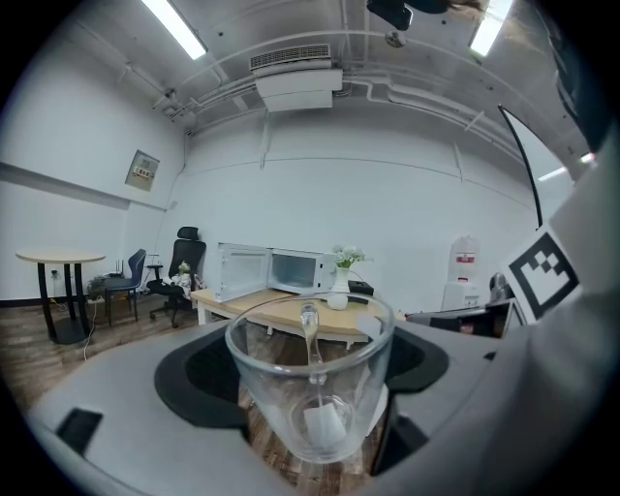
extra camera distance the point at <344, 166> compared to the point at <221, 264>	1.04 m
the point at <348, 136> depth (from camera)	1.60 m
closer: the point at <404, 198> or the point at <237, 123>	the point at <404, 198>
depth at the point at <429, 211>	1.37 m
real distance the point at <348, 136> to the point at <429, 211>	1.37 m
